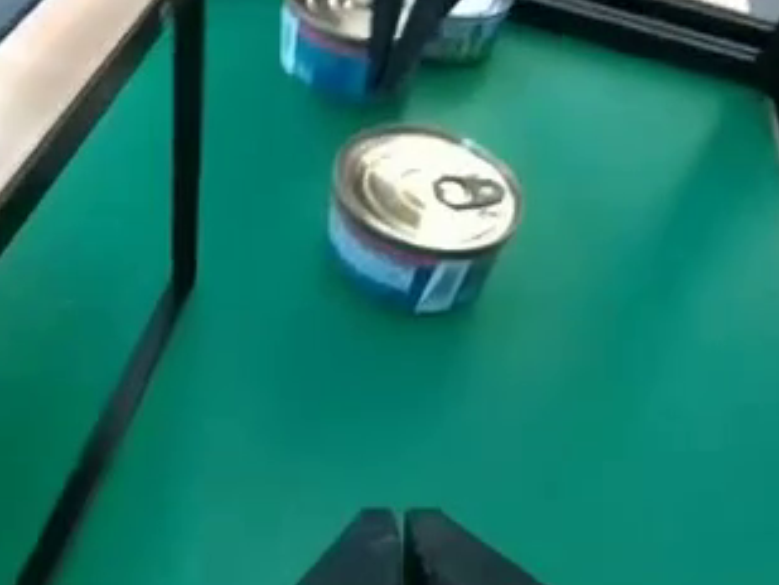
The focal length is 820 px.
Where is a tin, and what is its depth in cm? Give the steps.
Location: (427, 190)
Edges: (335, 163), (492, 259)
Apparent size = sqrt((492 - 335)**2 + (259 - 163)**2) = 184 px
True size ~ 8.1 cm
Depth = focal length * true size / apparent size = 820 * 8.1 / 184 = 36.1 cm
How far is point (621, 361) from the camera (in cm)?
37.1
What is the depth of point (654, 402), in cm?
35.9
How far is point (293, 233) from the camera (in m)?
0.387
